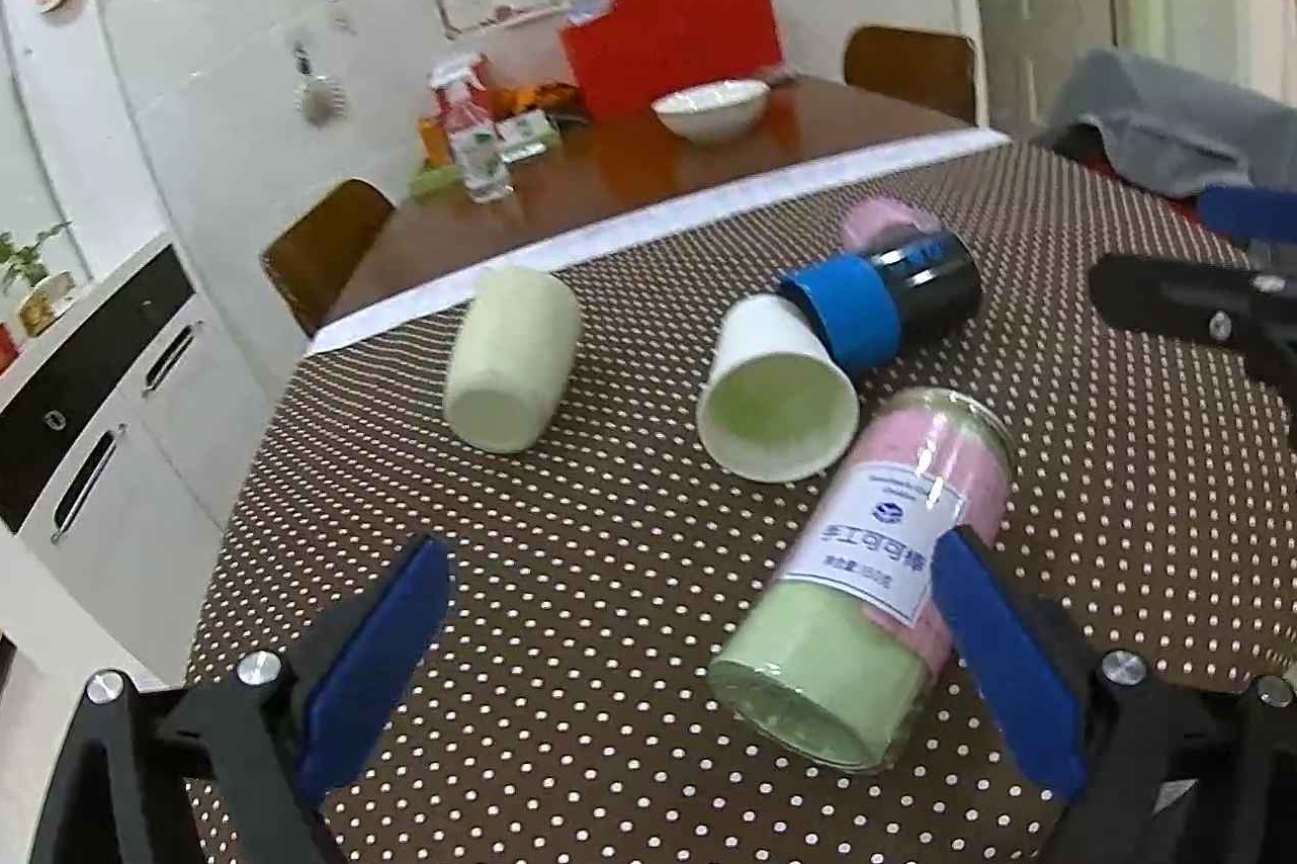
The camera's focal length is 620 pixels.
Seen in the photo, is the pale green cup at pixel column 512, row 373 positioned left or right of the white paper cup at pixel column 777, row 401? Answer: left
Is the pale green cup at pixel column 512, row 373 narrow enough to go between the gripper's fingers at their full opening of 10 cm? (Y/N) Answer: Y
